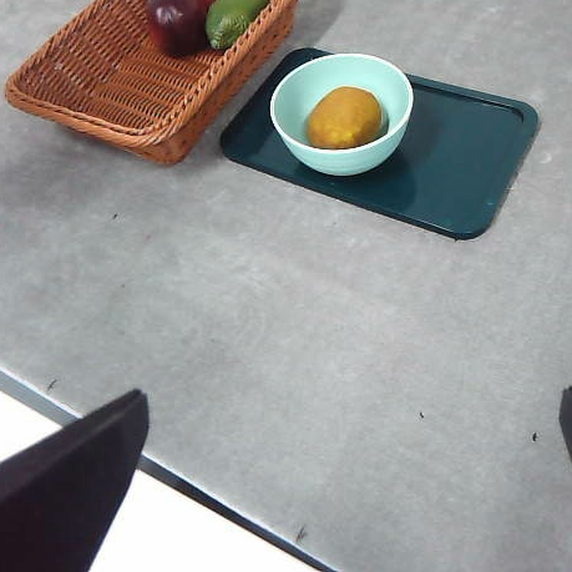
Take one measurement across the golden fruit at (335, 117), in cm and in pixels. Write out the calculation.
Physical size ≈ 6.4 cm
Opposite edges: (308, 117), (381, 117)
Size in pixels = 381 − 308 = 73 px
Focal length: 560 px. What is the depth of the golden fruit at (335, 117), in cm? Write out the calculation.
Distance from the camera = focal length × physical size ÷ size in pixels = 560 × 6.4 ÷ 73 = 49.1 cm
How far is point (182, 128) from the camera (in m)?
0.496
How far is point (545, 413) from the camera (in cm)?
37.7
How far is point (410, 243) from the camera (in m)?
0.460
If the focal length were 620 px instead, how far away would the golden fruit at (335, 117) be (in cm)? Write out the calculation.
Distance from the camera = focal length × physical size ÷ size in pixels = 620 × 6.4 ÷ 73 = 54.4 cm
